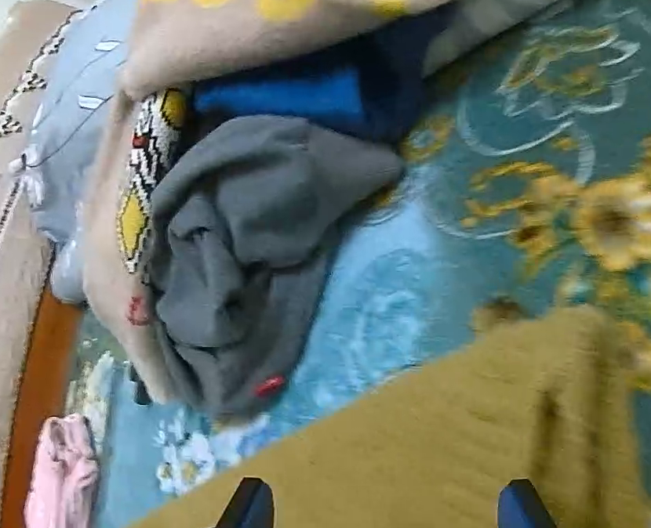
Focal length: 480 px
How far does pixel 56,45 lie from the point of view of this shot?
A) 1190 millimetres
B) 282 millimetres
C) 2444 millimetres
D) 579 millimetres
A)

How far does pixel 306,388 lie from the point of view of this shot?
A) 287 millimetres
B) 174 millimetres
A)

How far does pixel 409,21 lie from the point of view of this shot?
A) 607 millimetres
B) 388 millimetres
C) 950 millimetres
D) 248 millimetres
D)

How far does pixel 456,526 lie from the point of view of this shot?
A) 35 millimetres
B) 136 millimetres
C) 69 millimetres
B)

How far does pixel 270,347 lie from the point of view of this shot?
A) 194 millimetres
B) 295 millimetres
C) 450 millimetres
B)

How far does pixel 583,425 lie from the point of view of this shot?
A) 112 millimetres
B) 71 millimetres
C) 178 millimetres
A)

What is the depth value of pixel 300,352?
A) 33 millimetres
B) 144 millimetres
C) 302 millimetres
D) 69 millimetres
C)

